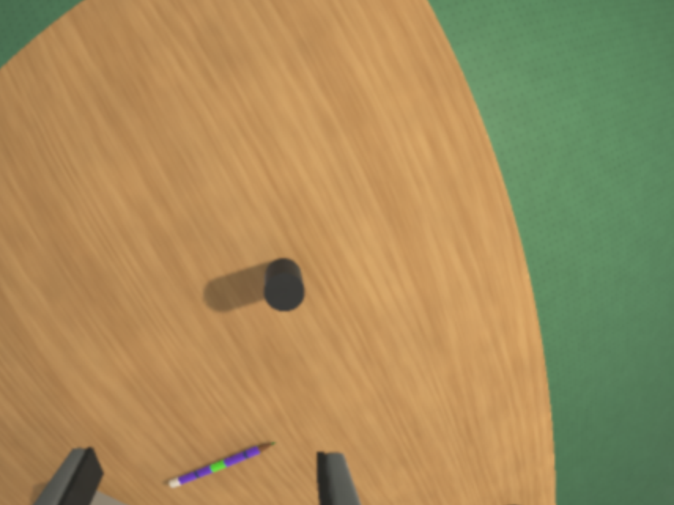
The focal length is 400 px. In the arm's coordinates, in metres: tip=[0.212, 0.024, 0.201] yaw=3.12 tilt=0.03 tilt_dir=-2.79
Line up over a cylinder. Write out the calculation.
Cylinder: at (284, 285)
Where the gripper would land: (244, 264)
Offset right in the image ≈ 0.028 m
Offset up in the image ≈ -0.004 m
Image right, in the arm's axes = (cos(yaw), sin(yaw)) = (cos(3.12), sin(3.12)) = (-1.000, 0.022)
Image up, in the arm's axes = (-sin(yaw), cos(yaw)) = (-0.022, -1.000)
Move = offset right × image right + offset up × image up = 0.028 × (-1.000, 0.022) + (-0.004) × (-0.022, -1.000) = (-0.028, 0.005) m
New position = tip + move = (0.212, 0.024) + (-0.028, 0.005) = (0.184, 0.029) m
Length of the move = √((-0.028)² + 0.005²) = 0.028 m
Already lined up (within 0.02 m)? 0.028 ≥ 0.02, so no
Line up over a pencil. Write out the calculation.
Pencil: at (219, 464)
Where the gripper would land: (244, 264)
Offset right in the image ≈ -0.040 m
Offset up in the image ≈ -0.191 m
Image right, in the arm's axes = (cos(yaw), sin(yaw)) = (cos(3.12), sin(3.12)) = (-1.000, 0.022)
Image up, in the arm's axes = (-sin(yaw), cos(yaw)) = (-0.022, -1.000)
Move = offset right × image right + offset up × image up = -0.040 × (-1.000, 0.022) + (-0.191) × (-0.022, -1.000) = (0.044, 0.190) m
New position = tip + move = (0.212, 0.024) + (0.044, 0.190) = (0.256, 0.214) m
Length of the move = √(0.044² + 0.190²) = 0.195 m
Already lined up (within 0.02 m)? 0.195 ≥ 0.02, so no
